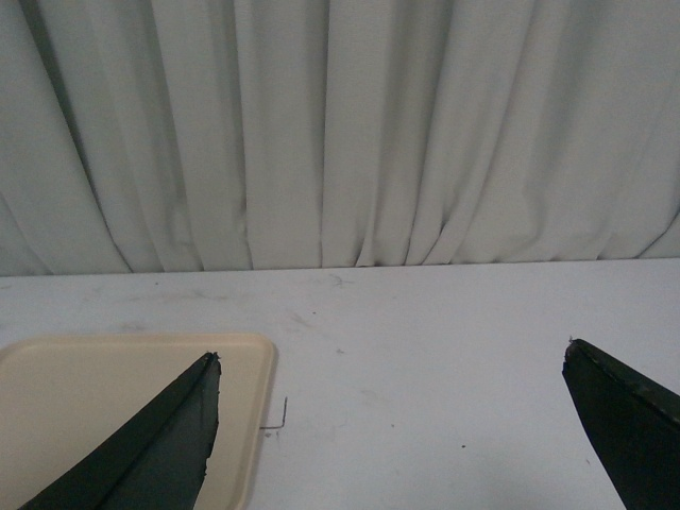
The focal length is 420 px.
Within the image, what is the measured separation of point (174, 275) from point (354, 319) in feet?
0.914

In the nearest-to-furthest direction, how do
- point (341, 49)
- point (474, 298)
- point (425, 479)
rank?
point (425, 479) < point (341, 49) < point (474, 298)

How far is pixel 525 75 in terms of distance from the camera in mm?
478

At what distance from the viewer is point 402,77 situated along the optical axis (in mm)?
481

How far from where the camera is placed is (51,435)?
0.387 meters

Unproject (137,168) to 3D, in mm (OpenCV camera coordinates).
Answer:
(-240, -109, 499)

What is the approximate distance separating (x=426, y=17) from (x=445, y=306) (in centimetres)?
34.0

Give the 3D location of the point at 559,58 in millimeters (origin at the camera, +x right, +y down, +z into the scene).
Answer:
(249, -229, 477)

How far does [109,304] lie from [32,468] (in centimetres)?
23.6

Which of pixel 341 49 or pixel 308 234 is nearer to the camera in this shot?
pixel 341 49

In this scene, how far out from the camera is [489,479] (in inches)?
13.79

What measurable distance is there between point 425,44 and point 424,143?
11.3 centimetres

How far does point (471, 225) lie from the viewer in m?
0.593

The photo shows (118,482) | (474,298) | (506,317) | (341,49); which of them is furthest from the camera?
(474,298)

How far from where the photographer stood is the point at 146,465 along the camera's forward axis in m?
0.068

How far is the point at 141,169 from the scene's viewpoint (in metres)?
0.501

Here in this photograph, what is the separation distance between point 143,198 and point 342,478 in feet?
1.306

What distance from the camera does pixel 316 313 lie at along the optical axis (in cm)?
54.2

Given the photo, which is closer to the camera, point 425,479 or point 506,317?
point 425,479

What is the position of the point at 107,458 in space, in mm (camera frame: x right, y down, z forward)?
(-37, 31, 66)

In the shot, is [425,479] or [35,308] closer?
[425,479]

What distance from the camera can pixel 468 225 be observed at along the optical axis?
58.2cm

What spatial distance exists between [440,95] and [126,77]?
13.45 inches
